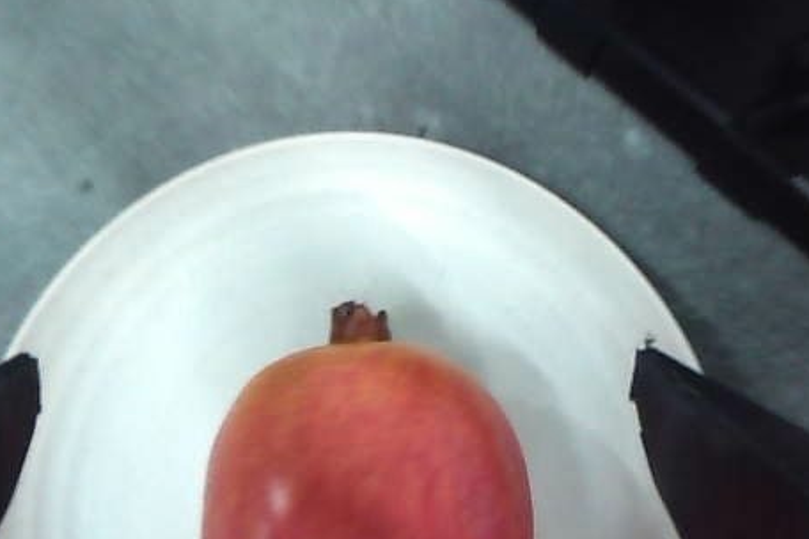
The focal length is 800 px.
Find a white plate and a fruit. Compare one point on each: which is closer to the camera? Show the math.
White plate: at (217, 277), depth ~ 25.5 cm
Fruit: at (369, 490), depth ~ 15.1 cm
Depths: 15.1 < 25.5
Answer: fruit
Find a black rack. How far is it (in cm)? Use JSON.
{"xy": [733, 15], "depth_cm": 24.6}
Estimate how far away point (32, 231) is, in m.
0.28
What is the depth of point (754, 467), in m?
0.09
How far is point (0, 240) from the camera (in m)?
0.28
